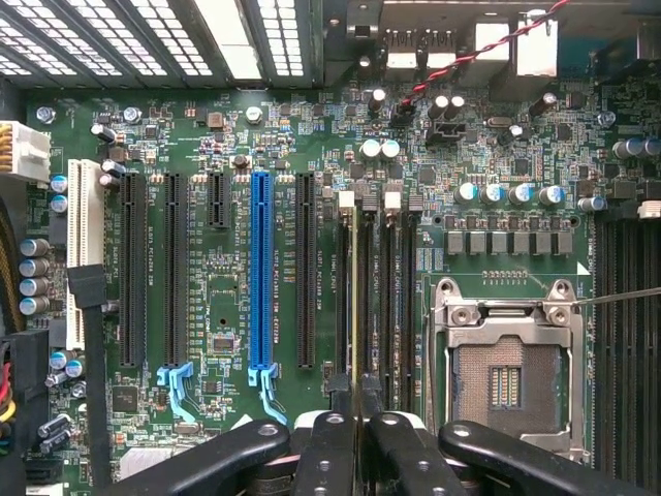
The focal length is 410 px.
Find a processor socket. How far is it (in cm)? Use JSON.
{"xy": [506, 377], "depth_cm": 19.3}
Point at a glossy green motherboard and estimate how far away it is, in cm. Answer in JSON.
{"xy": [310, 135], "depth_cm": 19.6}
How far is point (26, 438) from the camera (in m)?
0.180
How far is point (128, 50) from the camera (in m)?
0.160
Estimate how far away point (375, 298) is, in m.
0.193
